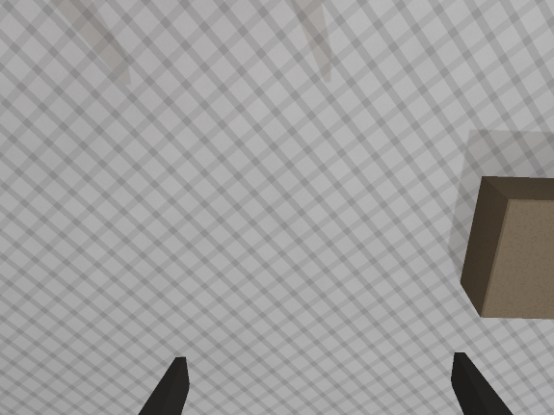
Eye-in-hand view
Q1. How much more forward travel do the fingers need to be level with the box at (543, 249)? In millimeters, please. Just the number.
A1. 73

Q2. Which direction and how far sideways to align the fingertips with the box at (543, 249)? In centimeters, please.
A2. right: 10.6

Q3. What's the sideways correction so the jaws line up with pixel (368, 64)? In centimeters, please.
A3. right: 2.5

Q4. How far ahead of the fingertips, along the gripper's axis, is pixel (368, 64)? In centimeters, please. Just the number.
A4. 10.3

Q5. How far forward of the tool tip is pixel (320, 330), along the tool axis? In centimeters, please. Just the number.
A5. 11.1

